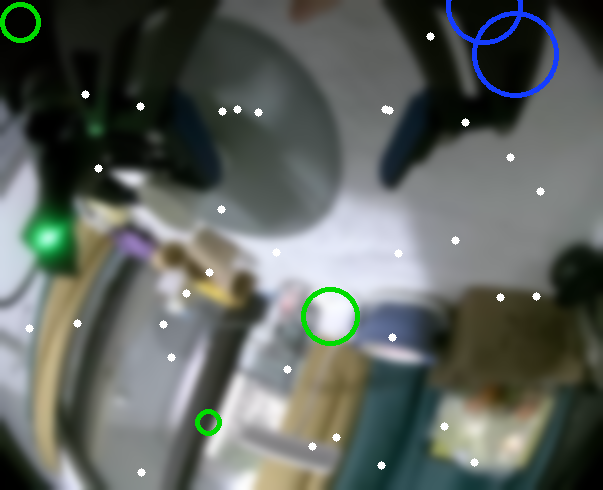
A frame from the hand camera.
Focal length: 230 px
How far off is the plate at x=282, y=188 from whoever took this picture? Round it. 9 in
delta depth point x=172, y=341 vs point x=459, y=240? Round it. 20 in
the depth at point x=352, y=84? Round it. 5 in
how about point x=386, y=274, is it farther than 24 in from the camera no
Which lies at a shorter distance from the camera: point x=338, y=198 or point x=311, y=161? point x=311, y=161
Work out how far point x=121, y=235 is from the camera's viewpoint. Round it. 22 in
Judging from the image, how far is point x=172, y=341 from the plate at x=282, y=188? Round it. 32 in
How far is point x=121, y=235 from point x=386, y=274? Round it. 28 in
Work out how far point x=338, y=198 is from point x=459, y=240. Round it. 5 in
